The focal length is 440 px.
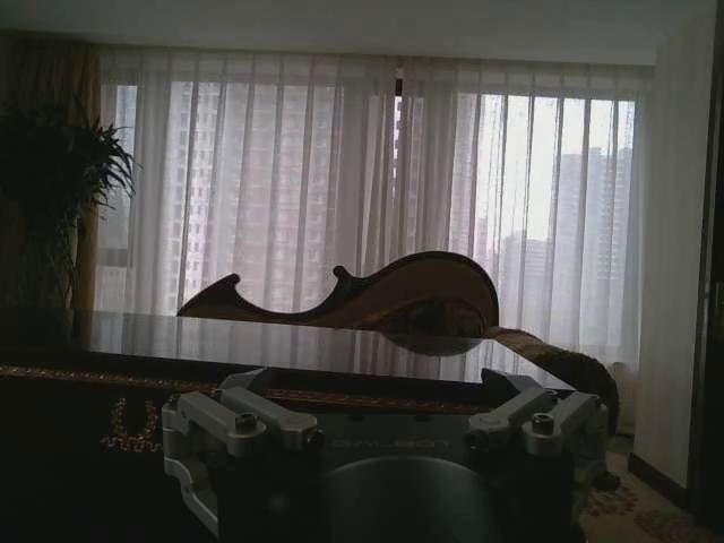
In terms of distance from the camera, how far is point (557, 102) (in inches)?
109.63

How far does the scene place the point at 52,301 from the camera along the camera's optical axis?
225.4cm

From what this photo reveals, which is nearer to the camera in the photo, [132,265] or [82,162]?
[82,162]

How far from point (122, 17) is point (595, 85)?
282.7cm

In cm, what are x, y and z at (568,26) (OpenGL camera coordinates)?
(105.0, 123.7, -218.3)

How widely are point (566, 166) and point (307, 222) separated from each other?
1.677 metres

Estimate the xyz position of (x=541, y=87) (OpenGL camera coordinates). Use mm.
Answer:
(1168, 1189, -2791)

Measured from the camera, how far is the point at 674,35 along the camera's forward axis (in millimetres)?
2142

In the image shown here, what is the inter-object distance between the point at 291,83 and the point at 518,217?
169.9cm

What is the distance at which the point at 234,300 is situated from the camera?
7.445 feet

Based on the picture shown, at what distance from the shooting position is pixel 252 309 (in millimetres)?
2239

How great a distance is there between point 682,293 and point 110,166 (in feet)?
9.576

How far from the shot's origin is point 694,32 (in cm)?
200.1

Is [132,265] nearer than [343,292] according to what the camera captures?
No

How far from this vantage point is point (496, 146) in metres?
2.812

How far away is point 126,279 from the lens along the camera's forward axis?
9.516 feet

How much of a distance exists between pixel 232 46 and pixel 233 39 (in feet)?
0.417

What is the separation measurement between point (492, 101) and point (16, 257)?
123.83 inches

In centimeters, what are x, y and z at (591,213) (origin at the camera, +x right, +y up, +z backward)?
(146.8, 38.5, -276.5)

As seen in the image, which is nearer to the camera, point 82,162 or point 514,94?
point 82,162

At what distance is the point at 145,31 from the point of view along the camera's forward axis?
2.553 meters
